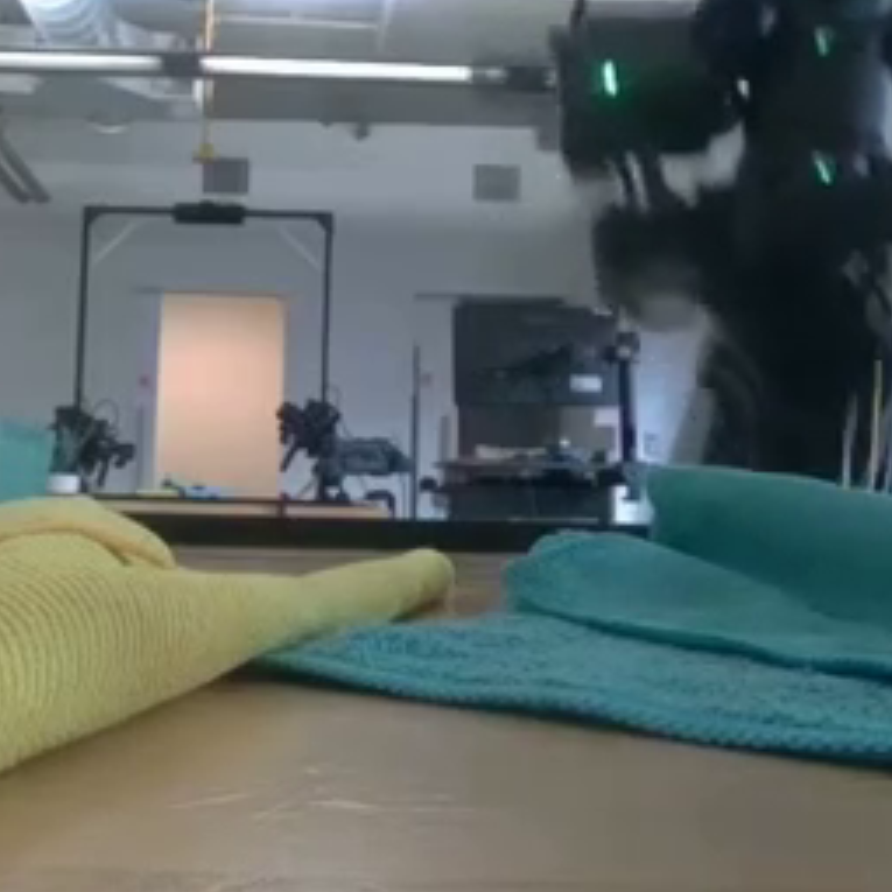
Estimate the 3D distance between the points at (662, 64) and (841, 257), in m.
0.134
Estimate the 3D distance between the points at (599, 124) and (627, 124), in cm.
1.2
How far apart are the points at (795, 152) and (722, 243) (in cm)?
4.6
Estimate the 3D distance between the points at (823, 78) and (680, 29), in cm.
7.0
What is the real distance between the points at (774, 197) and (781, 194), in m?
0.003
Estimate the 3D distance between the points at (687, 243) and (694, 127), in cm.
6.9
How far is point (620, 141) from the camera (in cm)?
50.2
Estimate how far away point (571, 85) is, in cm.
50.1
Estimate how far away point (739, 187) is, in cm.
45.3
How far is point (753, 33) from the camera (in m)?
0.501
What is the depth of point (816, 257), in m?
0.407
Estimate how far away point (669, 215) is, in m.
0.438
